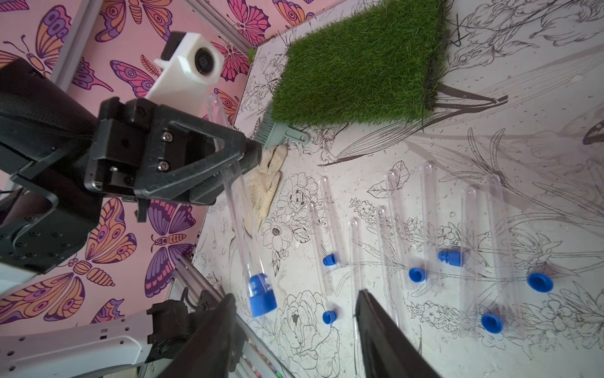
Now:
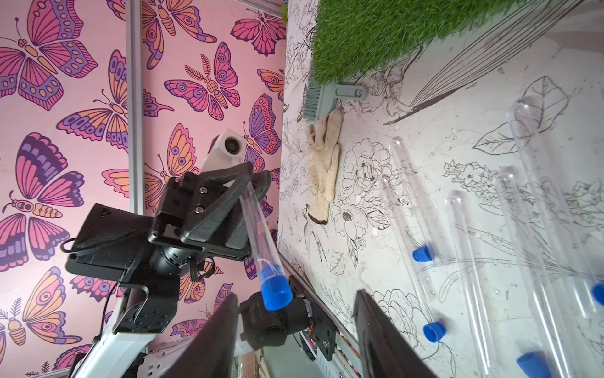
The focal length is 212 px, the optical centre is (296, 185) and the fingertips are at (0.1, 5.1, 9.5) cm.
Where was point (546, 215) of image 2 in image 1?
[395, 235]
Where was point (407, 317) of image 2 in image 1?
[311, 312]
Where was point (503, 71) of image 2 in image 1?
[385, 152]
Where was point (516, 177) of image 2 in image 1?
[385, 212]
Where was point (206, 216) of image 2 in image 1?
[175, 180]
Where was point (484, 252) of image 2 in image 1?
[365, 257]
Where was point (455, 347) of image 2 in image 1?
[341, 328]
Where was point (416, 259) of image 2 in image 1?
[325, 264]
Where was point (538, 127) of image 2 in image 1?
[396, 186]
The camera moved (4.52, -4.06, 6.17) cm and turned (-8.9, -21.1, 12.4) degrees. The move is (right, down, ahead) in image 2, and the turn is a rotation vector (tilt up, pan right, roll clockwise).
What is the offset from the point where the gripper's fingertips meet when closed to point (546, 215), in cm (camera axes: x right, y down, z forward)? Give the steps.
Match in image 1: (395, 235)
Lens distortion: small, but non-square pixels can throw off triangulation
Depth by eye: about 16.5 cm
Right of the camera = (x - centre x) * depth / focal length = (546 - 296) * 16.5 / 212 = 19.5 cm
Down from the camera = (y - centre y) * depth / focal length = (215 - 185) * 16.5 / 212 = 2.3 cm
Offset = (right, down, depth) - fingertips = (19.5, 2.3, 16.5) - (0.1, 5.1, 9.5) = (19.4, -2.8, 7.0) cm
Is that point where the fingertips would close? no
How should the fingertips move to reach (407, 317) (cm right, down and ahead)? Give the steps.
Match in image 1: (311, 312)
Lens distortion: small
Without the rotation = (311, 312) rotated by (8.9, 21.1, -12.4) degrees = (416, 268)
Disparity in y = 268 - 317 = -49 px
Pixels from centre = 268 - 185 = 83 px
Depth = (focal length * move down - pixels from centre * move ahead) / disparity = (212 * (-4.06) - 83 * 6.17) / (-49) = (-860.72 - 512.11) / (-49) = -1372.83 / (-49) = 28.0 cm
Right of the camera: about 14.6 cm
Down from the camera: about 16.4 cm
Offset = (right, down, depth) - fingertips = (14.6, 16.4, 28.0) - (0.1, 5.1, 9.5) = (14.5, 11.3, 18.5) cm
Is that point where the fingertips would close? no
